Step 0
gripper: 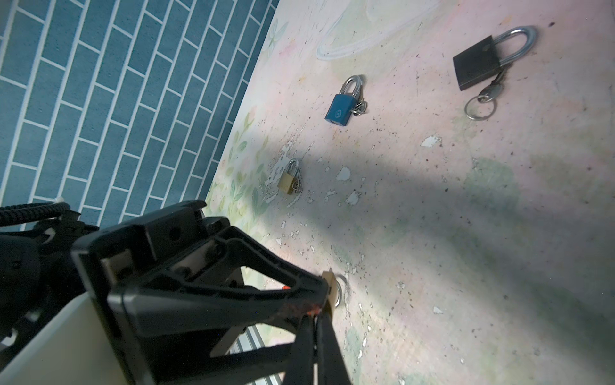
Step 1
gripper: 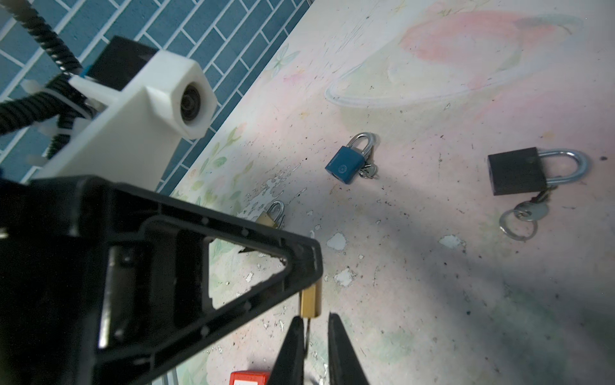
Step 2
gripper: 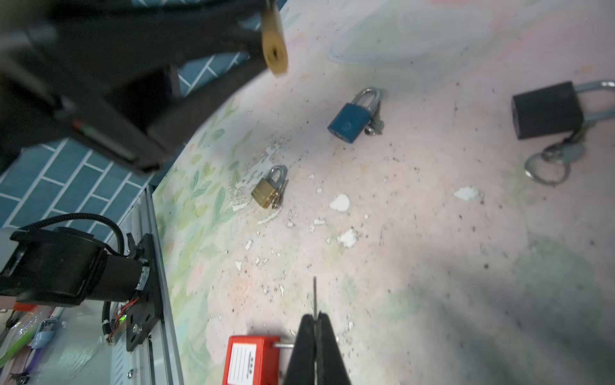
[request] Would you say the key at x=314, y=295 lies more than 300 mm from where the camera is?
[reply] No
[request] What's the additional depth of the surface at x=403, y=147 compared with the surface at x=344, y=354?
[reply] 38 mm
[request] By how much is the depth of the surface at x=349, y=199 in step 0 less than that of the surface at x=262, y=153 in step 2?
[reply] 71 mm
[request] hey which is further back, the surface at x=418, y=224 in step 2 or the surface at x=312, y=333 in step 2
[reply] The surface at x=418, y=224 in step 2
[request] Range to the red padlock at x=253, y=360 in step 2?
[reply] 177 mm
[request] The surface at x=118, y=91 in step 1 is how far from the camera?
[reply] 98 mm
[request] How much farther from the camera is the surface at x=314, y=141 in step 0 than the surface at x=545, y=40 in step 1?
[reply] 131 mm
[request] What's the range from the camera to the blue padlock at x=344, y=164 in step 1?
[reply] 250 mm
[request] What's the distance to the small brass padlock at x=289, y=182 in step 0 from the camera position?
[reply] 339 mm
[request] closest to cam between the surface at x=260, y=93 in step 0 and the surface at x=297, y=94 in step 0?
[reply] The surface at x=297, y=94 in step 0
